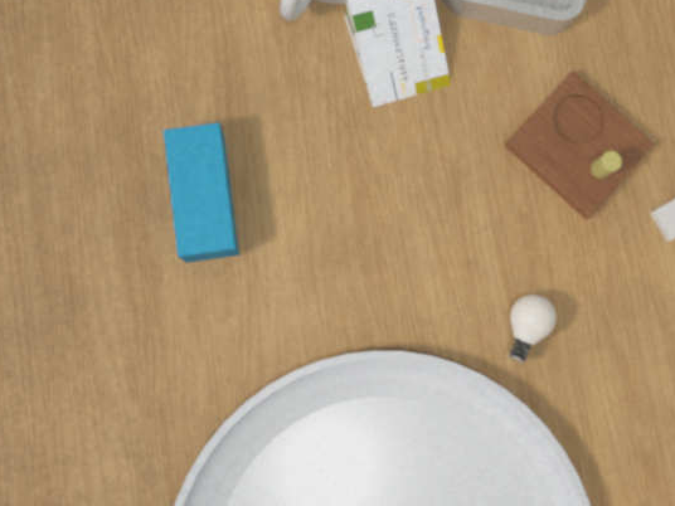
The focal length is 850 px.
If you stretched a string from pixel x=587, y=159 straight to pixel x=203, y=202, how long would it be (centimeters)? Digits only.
24
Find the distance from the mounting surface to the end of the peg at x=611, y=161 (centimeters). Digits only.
2
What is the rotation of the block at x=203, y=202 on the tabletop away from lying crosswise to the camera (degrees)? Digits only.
82
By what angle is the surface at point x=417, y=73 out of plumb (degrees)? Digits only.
59
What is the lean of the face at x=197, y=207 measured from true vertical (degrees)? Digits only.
90
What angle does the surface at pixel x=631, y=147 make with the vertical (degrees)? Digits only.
90
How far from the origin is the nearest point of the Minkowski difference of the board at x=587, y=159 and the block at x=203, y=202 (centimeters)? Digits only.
18
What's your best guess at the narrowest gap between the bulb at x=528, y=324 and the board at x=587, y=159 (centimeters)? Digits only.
6
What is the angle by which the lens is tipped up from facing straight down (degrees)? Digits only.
7
